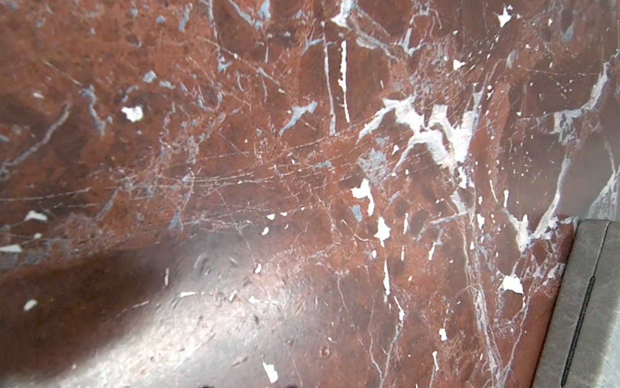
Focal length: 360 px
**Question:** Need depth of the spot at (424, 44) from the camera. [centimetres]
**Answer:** Depth: 19.3 centimetres.

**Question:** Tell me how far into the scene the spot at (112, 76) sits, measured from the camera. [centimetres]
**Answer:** Estimated at 10.6 centimetres.

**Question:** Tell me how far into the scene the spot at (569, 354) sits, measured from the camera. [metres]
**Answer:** It's 0.285 metres away.

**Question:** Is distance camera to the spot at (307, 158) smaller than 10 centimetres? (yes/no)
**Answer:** No.

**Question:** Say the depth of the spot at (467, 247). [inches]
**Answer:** 9.1 inches, roughly.

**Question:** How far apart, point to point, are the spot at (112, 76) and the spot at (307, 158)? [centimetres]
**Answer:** About 8.1 centimetres, straight-line.

